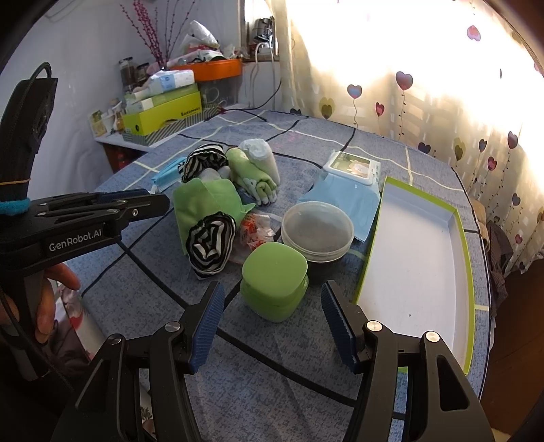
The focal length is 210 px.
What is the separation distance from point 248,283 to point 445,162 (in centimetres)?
75.7

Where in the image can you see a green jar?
(274, 279)

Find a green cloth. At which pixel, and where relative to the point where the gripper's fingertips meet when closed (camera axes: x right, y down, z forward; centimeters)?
(204,201), offset (-8.0, -7.2, 10.8)

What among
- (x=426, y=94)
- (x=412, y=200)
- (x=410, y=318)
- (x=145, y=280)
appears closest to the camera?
(x=410, y=318)

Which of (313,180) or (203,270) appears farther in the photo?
(313,180)

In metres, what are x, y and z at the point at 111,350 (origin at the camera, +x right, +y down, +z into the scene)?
(-0.061, 0.046, 0.053)

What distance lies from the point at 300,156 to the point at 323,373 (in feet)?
1.210

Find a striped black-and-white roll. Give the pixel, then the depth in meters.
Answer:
(211, 243), 0.217 meters

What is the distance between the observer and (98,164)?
83.8cm

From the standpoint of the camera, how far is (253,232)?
0.747 ft

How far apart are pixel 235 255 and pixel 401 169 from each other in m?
0.413

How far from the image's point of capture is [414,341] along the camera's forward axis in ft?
0.203

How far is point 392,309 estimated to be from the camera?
0.186m

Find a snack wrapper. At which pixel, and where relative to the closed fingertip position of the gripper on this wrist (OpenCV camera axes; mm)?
[255, 231], offset (-18, -36, 99)

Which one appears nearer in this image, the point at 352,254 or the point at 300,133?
the point at 352,254

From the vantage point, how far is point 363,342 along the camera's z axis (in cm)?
6.6

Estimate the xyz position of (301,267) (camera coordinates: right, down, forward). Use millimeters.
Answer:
(24, 28, 163)

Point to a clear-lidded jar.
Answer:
(318, 230)

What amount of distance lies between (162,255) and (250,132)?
1.300 feet

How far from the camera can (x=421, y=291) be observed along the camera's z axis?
0.197 m

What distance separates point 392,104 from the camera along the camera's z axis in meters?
0.510

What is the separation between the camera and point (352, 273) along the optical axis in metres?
0.220
